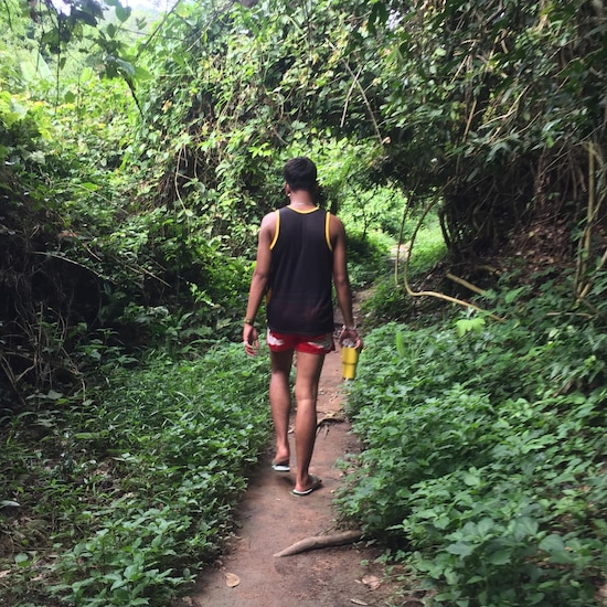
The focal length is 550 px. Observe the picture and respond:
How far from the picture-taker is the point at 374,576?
2568mm

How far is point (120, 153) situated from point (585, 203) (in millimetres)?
7591

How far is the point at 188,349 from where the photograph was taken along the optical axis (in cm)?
591

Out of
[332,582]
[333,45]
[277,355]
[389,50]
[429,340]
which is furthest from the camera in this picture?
[333,45]

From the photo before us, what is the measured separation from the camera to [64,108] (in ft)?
26.0

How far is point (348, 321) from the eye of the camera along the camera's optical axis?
338 centimetres

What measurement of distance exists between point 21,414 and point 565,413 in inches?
148

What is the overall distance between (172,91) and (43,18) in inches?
286

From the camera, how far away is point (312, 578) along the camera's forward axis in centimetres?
263

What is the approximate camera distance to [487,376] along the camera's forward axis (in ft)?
12.5

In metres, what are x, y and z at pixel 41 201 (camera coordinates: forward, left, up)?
(5.04, 2.42, 0.94)

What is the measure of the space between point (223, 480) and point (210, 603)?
0.86 meters

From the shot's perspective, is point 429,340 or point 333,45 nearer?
point 429,340

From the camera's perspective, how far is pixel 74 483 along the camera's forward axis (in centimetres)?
339

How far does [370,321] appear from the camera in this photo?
24.8 ft

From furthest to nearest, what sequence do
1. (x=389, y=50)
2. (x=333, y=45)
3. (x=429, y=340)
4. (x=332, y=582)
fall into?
(x=333, y=45) > (x=389, y=50) > (x=429, y=340) > (x=332, y=582)

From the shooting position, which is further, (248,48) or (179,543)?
(248,48)

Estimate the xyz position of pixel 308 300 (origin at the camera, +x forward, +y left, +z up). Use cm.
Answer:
(324, -3, 2)

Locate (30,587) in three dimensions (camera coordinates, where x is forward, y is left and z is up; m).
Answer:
(2.39, 1.19, -1.24)

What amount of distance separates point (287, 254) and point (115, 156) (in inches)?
300

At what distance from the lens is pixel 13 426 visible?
13.2 ft

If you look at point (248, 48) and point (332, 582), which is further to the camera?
point (248, 48)

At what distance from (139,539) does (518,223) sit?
5.02 m
